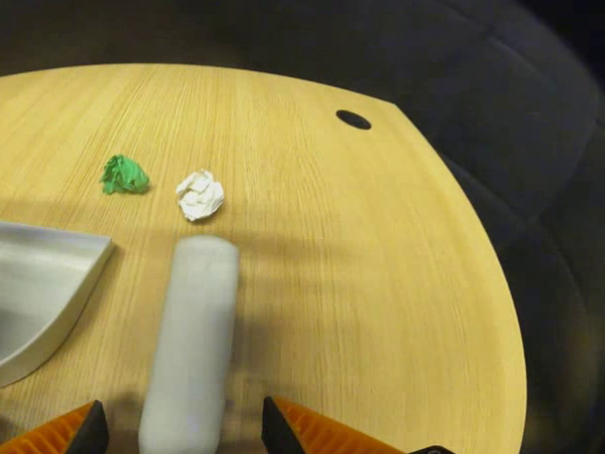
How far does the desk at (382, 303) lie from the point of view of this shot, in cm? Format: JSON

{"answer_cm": 26.4}

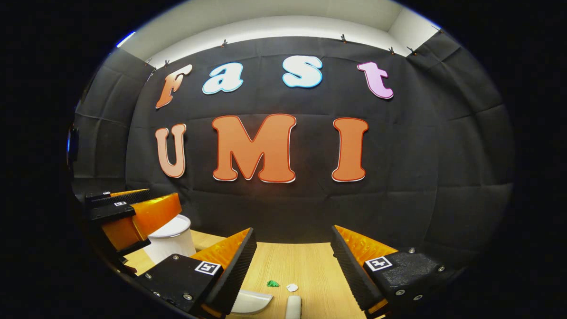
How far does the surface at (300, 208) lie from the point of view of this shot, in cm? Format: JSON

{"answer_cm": 61.3}

